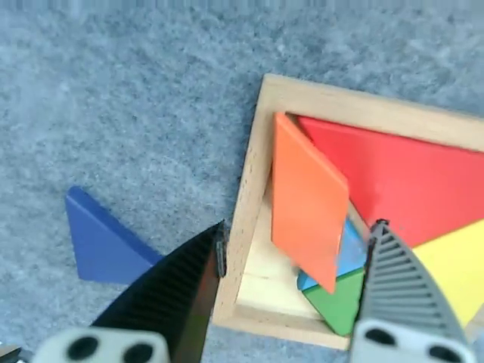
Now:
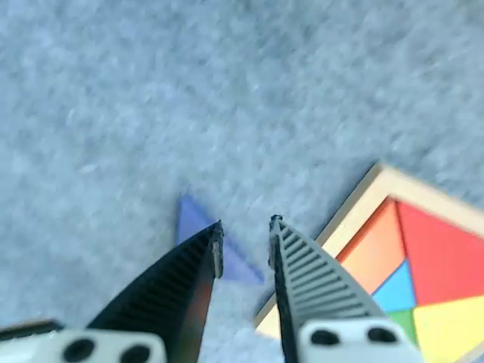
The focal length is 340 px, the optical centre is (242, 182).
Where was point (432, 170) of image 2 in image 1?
[340, 66]
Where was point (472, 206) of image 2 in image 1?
[416, 103]
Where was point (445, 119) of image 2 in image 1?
out of view
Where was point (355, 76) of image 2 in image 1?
out of view
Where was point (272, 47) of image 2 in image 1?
out of view
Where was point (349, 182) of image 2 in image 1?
[247, 111]
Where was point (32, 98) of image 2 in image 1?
out of view
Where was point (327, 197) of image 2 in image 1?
[230, 137]
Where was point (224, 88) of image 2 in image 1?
[55, 30]
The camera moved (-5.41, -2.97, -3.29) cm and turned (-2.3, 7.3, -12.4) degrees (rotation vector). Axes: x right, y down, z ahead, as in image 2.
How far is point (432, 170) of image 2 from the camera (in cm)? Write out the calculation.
In image 1: (340, 66)
Lens distortion: small
With the camera's turn undone = (340, 66) rotated by (2.3, -7.3, 12.4) degrees = (319, 74)
Shift in x = 319 − 432 = -113 px
Pixels from centre = 319 − 242 = 77 px
Depth = (focal length × move right − pixels from centre × move ahead) / shift = (340 × (-5.41) − 77 × (-3.29)) / (-113) = (-1839.4 − (-253.33)) / (-113) = -1586.07 / (-113) = 14.0 cm
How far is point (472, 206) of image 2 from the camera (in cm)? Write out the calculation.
In image 1: (416, 103)
Lens distortion: small
With the camera's turn undone = (416, 103) rotated by (2.3, -7.3, 12.4) degrees = (379, 126)
Shift in x = 379 − 472 = -93 px
Pixels from centre = 379 − 242 = 137 px
Depth = (focal length × move right − pixels from centre × move ahead) / shift = (340 × (-5.41) − 137 × (-3.29)) / (-93) = (-1839.4 − (-450.73)) / (-93) = -1388.67 / (-93) = 14.9 cm
